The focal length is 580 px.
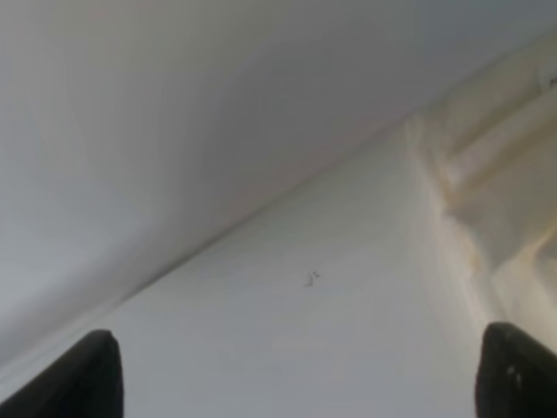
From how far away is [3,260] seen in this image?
124mm

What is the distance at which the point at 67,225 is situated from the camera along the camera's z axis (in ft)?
0.415

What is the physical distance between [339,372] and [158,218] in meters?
0.066

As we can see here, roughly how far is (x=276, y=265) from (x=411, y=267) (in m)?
0.037

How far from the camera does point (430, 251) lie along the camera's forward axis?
0.153 m

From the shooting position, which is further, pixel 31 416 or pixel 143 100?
pixel 143 100

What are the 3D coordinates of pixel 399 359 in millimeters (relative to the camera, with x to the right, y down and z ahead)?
(33, 42, 162)

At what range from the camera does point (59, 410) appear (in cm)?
9.3

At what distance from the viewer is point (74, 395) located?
97 millimetres

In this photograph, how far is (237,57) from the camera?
0.403 feet

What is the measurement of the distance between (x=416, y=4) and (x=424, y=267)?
0.217 feet

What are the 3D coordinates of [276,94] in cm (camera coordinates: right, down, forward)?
(0.0, -2.5, 12.9)

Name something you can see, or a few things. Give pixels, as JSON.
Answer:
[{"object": "cream towel", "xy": [511, 167]}]

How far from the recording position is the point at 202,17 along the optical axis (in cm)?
11.9

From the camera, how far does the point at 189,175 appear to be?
0.131 m

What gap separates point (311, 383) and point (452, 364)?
0.141 feet

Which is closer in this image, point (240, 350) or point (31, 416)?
point (31, 416)
